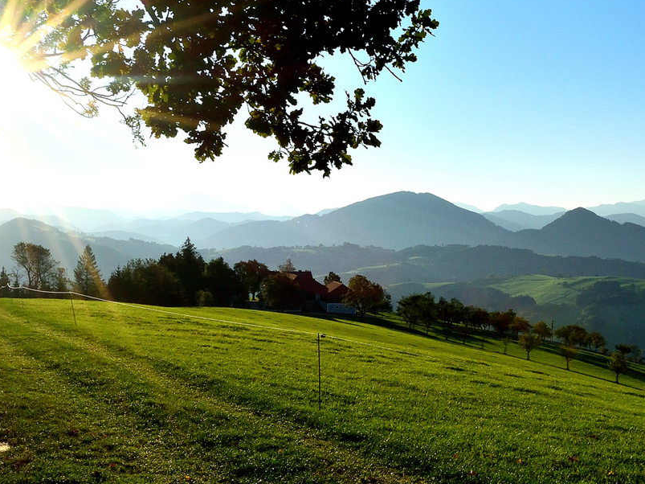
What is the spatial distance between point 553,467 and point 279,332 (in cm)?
2055

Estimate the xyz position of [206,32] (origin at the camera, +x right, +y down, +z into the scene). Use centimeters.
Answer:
(-168, -308, 859)

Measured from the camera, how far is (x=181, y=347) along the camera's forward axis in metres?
19.0

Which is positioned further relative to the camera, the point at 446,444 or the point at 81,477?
the point at 446,444

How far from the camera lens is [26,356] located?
16.9 metres

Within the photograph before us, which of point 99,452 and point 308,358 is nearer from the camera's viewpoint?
point 99,452

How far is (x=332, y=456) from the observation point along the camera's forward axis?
9.01m

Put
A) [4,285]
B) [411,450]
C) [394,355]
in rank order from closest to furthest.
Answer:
[411,450] < [394,355] < [4,285]

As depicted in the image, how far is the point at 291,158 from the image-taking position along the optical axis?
368 inches

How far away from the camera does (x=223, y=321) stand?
32282 mm

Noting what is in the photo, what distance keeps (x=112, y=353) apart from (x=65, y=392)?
506cm

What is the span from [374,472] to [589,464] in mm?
3708

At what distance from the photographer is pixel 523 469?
341 inches

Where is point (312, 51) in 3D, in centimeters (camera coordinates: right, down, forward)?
(-11, -271, 825)

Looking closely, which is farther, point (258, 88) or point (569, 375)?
point (569, 375)

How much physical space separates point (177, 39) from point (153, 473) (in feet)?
20.7

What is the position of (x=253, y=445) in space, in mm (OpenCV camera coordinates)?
(-1112, 3362, 9378)

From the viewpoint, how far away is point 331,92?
9641 millimetres

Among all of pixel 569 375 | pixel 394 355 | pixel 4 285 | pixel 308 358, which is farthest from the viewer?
pixel 4 285

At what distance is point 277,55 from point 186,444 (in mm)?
6398

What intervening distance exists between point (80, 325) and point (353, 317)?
56788 millimetres

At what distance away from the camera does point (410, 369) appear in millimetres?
19009

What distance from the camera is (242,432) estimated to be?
33.0ft
